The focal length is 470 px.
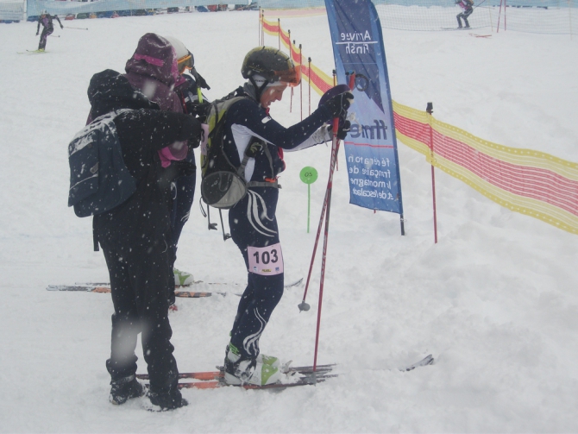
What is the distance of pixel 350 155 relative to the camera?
622 centimetres

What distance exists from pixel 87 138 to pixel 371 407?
2095mm

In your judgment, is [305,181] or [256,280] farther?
[305,181]

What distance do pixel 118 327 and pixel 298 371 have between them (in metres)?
1.23

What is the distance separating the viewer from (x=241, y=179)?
9.36ft

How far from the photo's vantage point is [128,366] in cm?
286

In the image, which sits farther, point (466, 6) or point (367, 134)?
point (466, 6)

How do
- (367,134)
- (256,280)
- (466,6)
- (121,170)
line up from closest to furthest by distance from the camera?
(121,170), (256,280), (367,134), (466,6)

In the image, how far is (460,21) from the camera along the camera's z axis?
19312 millimetres

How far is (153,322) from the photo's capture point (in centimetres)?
271

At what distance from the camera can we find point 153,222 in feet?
8.66

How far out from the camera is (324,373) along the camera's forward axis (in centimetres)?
318

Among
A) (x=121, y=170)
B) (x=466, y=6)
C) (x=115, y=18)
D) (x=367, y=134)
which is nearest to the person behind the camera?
(x=121, y=170)

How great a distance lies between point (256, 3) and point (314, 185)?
28727mm

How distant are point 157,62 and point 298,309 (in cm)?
253

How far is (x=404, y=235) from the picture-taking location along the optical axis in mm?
5773

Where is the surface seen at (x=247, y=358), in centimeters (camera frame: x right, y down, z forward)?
(-27, 92, 310)

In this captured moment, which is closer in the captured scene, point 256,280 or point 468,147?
point 256,280

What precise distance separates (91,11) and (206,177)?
3501 cm

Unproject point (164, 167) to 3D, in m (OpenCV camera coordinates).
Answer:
(-0.71, -0.28, 2.71)

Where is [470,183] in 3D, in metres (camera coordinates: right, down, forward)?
(2.00, -0.37, 5.21)

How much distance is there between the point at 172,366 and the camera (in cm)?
278

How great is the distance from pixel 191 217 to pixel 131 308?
432 centimetres
